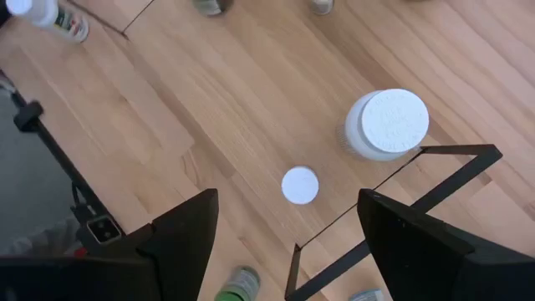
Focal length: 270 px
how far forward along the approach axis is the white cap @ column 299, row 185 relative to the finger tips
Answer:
15.4 centimetres.
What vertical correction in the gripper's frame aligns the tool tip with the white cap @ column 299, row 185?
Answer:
Down by 7.3 centimetres.
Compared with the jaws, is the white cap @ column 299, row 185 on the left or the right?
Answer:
Right.
